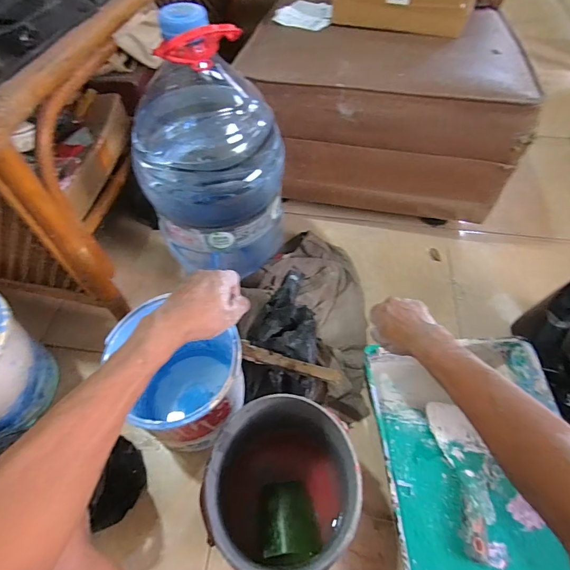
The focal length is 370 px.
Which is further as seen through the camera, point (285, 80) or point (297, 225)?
point (297, 225)

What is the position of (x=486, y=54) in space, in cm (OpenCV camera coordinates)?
(35.9, -41.3, 63.1)

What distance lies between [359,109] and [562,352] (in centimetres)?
52.1

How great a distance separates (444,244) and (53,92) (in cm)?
76.4

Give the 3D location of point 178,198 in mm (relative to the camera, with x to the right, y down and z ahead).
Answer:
(-168, -139, 567)

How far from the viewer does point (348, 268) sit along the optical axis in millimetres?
771

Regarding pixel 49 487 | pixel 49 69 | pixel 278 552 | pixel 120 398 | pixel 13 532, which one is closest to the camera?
pixel 13 532

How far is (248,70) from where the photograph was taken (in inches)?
25.05

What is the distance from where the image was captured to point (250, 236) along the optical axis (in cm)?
64.2

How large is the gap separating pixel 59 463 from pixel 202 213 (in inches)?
16.18

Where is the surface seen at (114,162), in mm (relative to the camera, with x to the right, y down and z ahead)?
(-357, -257, 746)

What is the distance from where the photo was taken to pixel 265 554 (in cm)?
48.0

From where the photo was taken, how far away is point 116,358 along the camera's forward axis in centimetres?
30.3

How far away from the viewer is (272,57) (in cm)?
65.2

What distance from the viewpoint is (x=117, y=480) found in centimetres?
54.5

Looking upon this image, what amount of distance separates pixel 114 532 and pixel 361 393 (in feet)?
1.384

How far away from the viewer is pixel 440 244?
2.698 ft

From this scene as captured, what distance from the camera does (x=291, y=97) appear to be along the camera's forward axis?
62.8cm

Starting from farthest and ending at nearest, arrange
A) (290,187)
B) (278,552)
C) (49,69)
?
1. (290,187)
2. (278,552)
3. (49,69)

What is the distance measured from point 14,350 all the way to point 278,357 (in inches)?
15.19

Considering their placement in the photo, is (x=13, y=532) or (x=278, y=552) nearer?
(x=13, y=532)

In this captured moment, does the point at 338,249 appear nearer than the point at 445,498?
No

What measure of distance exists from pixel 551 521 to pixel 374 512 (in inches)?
13.30
